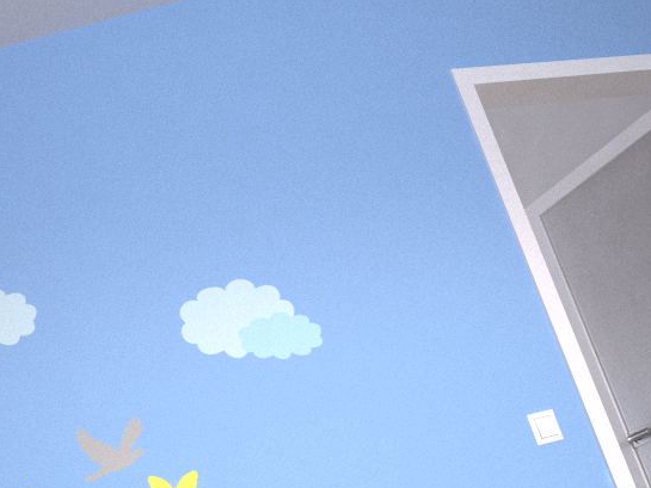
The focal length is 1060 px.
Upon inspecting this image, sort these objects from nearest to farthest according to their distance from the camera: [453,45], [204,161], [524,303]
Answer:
1. [204,161]
2. [524,303]
3. [453,45]

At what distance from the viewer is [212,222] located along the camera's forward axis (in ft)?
8.37

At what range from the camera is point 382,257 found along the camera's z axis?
2.69m

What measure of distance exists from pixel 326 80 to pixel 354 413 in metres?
0.93

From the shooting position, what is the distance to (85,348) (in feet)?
7.52

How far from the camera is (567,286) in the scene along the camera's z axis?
4.10 m

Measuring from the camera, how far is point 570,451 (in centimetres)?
265

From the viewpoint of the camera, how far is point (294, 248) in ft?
8.55

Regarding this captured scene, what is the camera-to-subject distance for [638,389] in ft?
12.6

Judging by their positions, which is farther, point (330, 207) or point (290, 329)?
point (330, 207)

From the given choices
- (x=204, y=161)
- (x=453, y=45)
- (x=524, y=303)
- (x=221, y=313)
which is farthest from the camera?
(x=453, y=45)

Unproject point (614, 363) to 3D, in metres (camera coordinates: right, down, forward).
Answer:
(1.06, 0.44, 3.93)

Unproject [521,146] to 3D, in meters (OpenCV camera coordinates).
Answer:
(0.82, -0.41, 4.51)

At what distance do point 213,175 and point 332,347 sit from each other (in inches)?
20.3

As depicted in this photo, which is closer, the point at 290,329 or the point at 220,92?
the point at 290,329

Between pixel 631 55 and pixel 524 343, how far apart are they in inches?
44.0

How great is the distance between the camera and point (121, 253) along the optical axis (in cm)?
243

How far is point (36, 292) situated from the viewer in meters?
2.31

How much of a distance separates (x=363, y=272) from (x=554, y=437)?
0.63 meters

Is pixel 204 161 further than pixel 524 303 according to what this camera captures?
No

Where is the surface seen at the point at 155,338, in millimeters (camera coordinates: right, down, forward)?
(-383, 213, 2366)

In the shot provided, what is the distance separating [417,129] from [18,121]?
1069mm

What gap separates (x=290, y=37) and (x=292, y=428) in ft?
3.61
